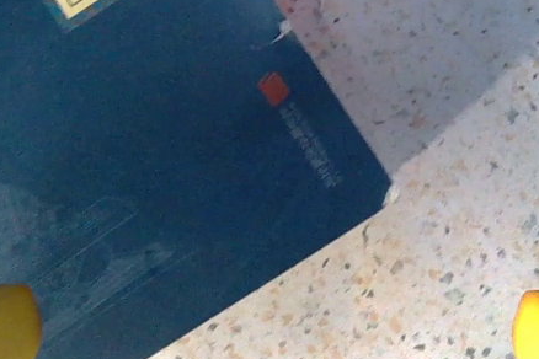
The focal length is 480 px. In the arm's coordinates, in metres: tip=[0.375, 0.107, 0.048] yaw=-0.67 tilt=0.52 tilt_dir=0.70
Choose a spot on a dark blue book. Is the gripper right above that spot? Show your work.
Dark blue book: pixel (84, 153)
Going straight down, the gripper lands at: (266, 288)
Error right in the picture: about -0.042 m
Error up in the picture: about 0.032 m
Picture right, in the arm's axes = (cos(yaw), sin(yaw)) = (cos(-0.67), sin(-0.67)) = (0.784, -0.621)
Picture up, in the arm's axes = (-sin(yaw), cos(yaw)) = (0.621, 0.784)
Move = error right * picture right + error up * picture up = -0.042 * (0.784, -0.621) + 0.032 * (0.621, 0.784) = (-0.013, 0.051) m
Goal = tip + move = (0.375, 0.107) + (-0.013, 0.051) = (0.362, 0.158) m
Length of the move = sqrt((-0.013)^2 + 0.051^2) = 0.053 m
Lined up (within 0.02 m)? 0.053 >= 0.02, so no
